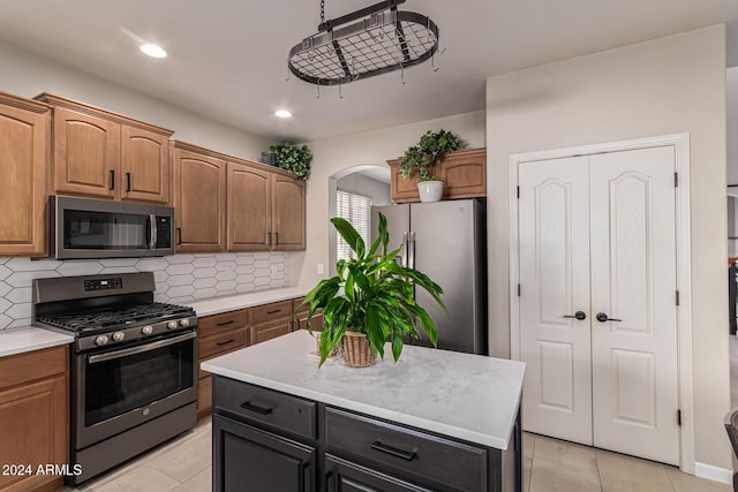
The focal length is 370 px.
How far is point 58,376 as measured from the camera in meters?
2.13

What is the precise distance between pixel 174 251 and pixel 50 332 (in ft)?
3.21

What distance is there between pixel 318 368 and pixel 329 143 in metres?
3.49

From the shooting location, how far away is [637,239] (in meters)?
2.47

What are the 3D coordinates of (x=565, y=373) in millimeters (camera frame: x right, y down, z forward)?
(1430, 931, 2682)

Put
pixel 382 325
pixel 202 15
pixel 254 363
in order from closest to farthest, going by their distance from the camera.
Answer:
pixel 382 325 → pixel 254 363 → pixel 202 15

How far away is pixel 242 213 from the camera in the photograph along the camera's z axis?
377cm

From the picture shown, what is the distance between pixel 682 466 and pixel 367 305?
2.46 metres

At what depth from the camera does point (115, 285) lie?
290cm

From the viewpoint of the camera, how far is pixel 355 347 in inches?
61.5

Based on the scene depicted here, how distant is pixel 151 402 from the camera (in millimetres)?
2562

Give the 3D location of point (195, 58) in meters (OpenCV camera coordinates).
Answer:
(-1.22, -1.32, 2.59)

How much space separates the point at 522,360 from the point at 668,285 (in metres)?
1.07

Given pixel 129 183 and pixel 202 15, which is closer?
pixel 202 15

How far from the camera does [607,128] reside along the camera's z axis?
255cm

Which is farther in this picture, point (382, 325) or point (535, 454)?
point (535, 454)

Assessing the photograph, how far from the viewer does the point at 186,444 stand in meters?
2.71

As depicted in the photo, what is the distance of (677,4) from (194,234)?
12.2 feet

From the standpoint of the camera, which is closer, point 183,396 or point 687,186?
point 687,186

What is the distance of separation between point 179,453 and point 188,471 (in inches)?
10.3

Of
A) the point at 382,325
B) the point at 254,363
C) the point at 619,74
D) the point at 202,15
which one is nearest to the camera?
the point at 382,325

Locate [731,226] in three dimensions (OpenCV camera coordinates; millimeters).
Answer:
(7961, -430, 8094)

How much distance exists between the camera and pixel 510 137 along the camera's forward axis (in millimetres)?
2887
